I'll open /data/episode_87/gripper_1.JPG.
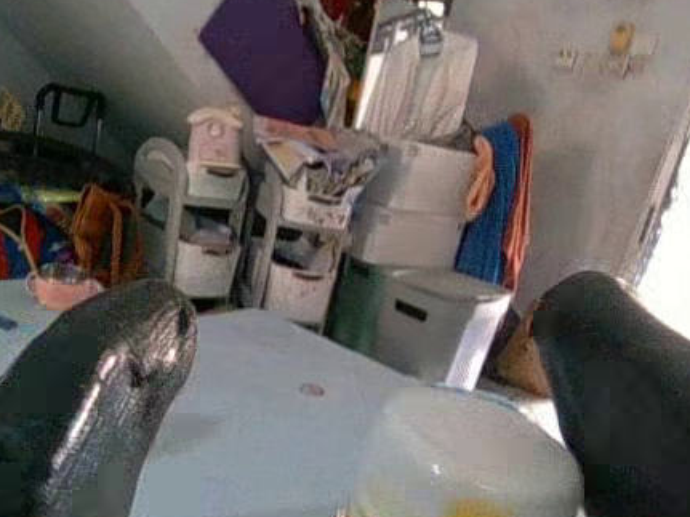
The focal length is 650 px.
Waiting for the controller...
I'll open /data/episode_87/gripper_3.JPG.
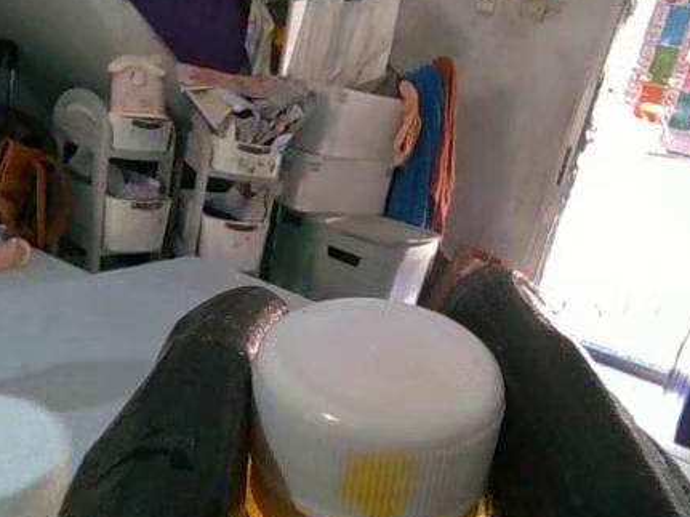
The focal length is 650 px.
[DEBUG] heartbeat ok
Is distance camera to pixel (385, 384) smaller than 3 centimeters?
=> no
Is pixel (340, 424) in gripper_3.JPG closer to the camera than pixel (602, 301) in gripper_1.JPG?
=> yes
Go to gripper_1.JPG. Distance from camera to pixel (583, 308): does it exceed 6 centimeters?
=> yes
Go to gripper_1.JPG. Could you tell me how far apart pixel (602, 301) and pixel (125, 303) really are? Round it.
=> 7 centimeters
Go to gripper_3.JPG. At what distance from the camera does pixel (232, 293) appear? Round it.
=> 9 centimeters
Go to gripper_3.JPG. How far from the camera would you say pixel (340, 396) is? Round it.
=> 7 centimeters
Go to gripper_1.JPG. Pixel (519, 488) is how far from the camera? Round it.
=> 7 centimeters
